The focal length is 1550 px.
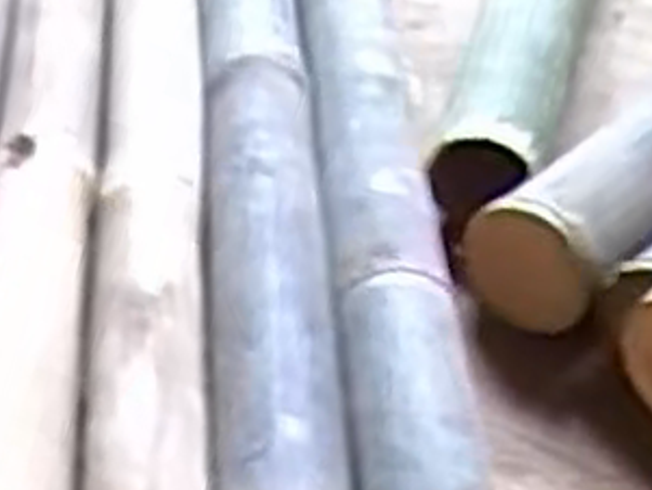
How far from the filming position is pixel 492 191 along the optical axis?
2.884 ft

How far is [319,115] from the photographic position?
2.972 feet

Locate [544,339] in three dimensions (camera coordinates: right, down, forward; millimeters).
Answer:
(115, 50, 851)

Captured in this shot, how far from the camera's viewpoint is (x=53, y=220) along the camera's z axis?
821mm

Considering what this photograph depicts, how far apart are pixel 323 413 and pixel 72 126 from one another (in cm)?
23.8

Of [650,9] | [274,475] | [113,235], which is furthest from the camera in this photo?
[650,9]

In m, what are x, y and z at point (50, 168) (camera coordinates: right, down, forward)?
(-0.149, -0.042, 0.835)

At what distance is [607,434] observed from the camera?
31.46 inches

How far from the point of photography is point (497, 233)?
32.51 inches

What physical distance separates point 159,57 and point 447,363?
29.3 centimetres

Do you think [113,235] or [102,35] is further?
[102,35]

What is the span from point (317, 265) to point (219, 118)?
0.14 m

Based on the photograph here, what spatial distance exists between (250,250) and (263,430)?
0.418 ft

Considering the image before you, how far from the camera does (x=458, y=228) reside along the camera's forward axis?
2.862ft

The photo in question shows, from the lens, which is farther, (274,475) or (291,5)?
(291,5)

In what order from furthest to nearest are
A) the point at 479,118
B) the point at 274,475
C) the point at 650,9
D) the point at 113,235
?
the point at 650,9 > the point at 479,118 > the point at 113,235 > the point at 274,475

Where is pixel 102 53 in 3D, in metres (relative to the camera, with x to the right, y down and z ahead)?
(-0.136, -0.117, 0.942)

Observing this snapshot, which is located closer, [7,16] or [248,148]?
[248,148]

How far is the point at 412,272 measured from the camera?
2.610ft

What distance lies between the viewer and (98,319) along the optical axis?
2.493ft

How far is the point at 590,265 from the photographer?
81.2cm

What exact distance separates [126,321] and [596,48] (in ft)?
1.55

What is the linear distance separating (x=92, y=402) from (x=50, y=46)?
0.29 meters
